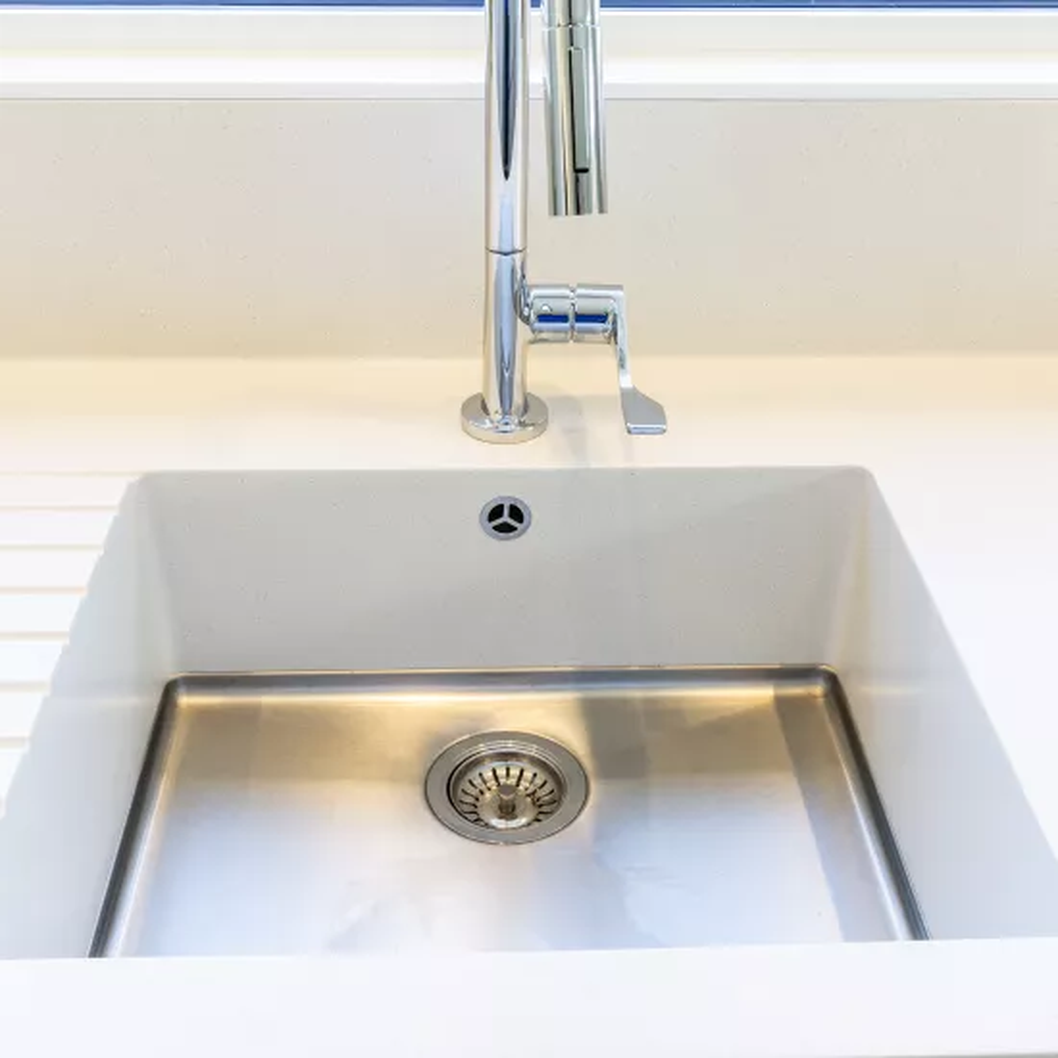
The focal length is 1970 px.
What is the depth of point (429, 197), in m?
1.391
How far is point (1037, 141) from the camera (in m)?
1.394
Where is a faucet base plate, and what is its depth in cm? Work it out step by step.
Location: (504, 426)
Opposite edges: (464, 422), (547, 422)
Size in pixels = 547 - 464 = 83 px
Actual size ≈ 5.8 cm
Distance = focal length · actual size / size in pixels = 1970 · 5.8 / 83 = 137.7 cm
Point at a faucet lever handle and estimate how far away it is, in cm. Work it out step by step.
Location: (595, 327)
Opposite edges: (543, 285), (666, 429)
Size in pixels = √((666 - 543)² + (429 - 285)²) = 189 px
Actual size ≈ 12.6 cm
Distance = focal length · actual size / size in pixels = 1970 · 12.6 / 189 = 131.3 cm
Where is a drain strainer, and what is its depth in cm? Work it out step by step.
Location: (506, 787)
Opposite edges: (428, 787), (587, 787)
Size in pixels = 587 - 428 = 159 px
Actual size ≈ 11.1 cm
Distance = focal length · actual size / size in pixels = 1970 · 11.1 / 159 = 137.5 cm
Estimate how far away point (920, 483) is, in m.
1.329
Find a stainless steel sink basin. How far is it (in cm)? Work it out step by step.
Location: (401, 876)
Opposite edges: (129, 824), (880, 812)
Size in pixels = √((880 - 129)² + (824 - 812)²) = 751 px
Actual size ≈ 50.5 cm
Distance = focal length · actual size / size in pixels = 1970 · 50.5 / 751 = 132.5 cm
